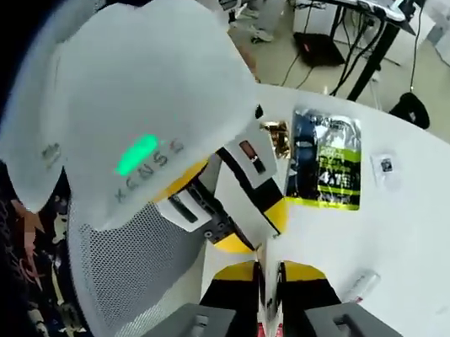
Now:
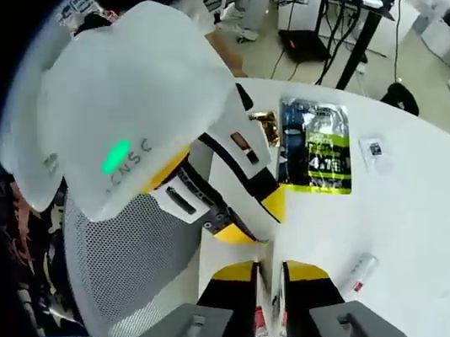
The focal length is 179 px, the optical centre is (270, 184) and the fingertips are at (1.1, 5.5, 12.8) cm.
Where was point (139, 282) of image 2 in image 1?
[140, 285]
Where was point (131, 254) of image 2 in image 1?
[133, 259]
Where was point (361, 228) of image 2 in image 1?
[366, 244]
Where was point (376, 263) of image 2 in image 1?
[377, 279]
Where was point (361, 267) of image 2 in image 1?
[362, 282]
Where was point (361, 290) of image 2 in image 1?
[360, 302]
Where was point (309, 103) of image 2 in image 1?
[322, 114]
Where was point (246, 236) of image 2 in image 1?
[245, 246]
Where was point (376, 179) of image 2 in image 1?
[385, 195]
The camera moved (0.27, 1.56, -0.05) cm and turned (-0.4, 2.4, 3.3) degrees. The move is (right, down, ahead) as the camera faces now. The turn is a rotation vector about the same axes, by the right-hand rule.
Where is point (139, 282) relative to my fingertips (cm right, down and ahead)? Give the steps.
In image 1: (140, 285)
Lens distortion: too large to triangulate
Depth ≈ 17.9 cm
Right of the camera ≈ -19.3 cm
Down from the camera ≈ 14.4 cm
From the fingertips = (right, down, depth) − fingertips = (-19.3, 14.4, 17.9) − (1.1, 5.5, 12.8) = (-20.4, 8.9, 5.1) cm
If I closed now, would that point be between the fingertips? no
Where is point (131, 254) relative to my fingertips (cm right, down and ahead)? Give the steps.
In image 1: (133, 259)
Lens distortion: too large to triangulate
Depth ≈ 17.1 cm
Right of the camera ≈ -18.6 cm
Down from the camera ≈ 9.4 cm
From the fingertips = (right, down, depth) − fingertips = (-18.6, 9.4, 17.1) − (1.1, 5.5, 12.8) = (-19.7, 3.9, 4.3) cm
If I closed now, would that point be between the fingertips? no
